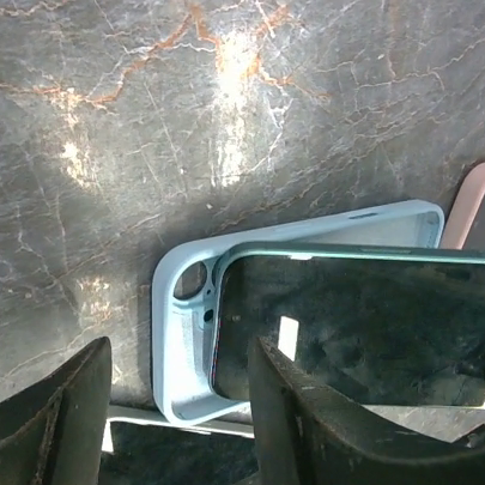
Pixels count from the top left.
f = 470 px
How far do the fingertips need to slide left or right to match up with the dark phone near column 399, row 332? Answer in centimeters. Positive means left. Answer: -8.0
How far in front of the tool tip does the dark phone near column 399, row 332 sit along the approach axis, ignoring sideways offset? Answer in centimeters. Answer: 1.6
